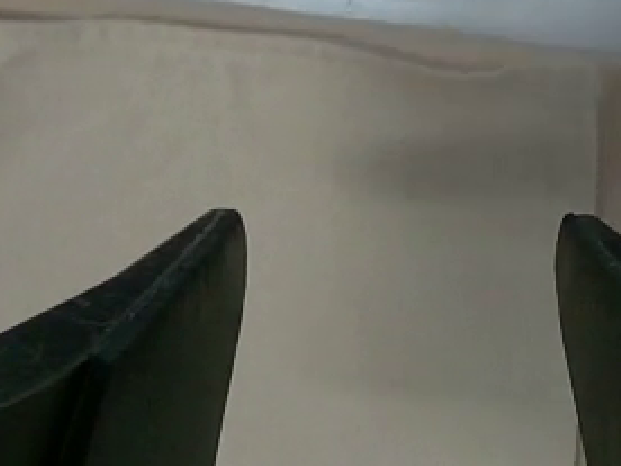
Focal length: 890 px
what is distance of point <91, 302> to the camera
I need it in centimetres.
10.7cm
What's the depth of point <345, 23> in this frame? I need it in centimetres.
19.1cm
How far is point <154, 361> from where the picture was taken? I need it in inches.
4.1in
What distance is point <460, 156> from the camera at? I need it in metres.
0.193m
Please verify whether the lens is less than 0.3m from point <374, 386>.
Yes
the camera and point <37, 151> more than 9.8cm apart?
Yes
